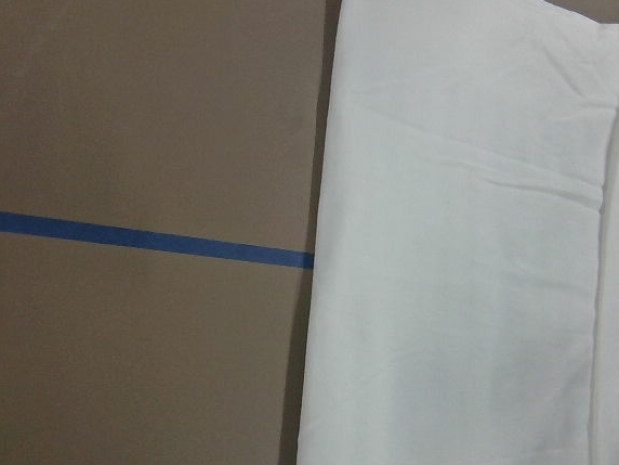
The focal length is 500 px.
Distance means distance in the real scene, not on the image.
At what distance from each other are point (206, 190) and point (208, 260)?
0.04 m

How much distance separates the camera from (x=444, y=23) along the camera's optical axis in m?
0.38

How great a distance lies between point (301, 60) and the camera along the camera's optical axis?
0.33 metres

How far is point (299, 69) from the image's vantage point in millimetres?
331

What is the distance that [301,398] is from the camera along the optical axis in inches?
11.78

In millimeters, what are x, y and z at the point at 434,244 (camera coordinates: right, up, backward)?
(85, -8, -345)

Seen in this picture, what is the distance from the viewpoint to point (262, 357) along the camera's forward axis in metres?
0.29

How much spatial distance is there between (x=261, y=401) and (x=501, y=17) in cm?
34.3

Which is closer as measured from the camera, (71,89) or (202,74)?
(71,89)

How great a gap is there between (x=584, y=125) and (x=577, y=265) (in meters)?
0.12

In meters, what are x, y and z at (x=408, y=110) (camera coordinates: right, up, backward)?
(0.069, 0.086, -0.357)

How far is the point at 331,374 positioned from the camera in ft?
0.99

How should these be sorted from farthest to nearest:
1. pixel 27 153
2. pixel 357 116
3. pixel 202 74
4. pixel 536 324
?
pixel 536 324
pixel 357 116
pixel 202 74
pixel 27 153

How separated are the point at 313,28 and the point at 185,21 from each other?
8.5cm

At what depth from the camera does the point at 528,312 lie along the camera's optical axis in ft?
1.21

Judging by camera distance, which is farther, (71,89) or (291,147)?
(291,147)

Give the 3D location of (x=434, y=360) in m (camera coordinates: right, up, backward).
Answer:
(0.083, -0.085, -0.334)

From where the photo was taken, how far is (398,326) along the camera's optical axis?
32.6 centimetres

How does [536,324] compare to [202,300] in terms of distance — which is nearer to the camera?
[202,300]

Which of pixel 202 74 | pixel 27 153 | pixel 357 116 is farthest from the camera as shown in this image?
pixel 357 116

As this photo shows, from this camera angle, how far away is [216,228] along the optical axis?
29.4 cm

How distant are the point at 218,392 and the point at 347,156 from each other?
167 mm

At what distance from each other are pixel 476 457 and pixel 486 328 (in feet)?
0.28
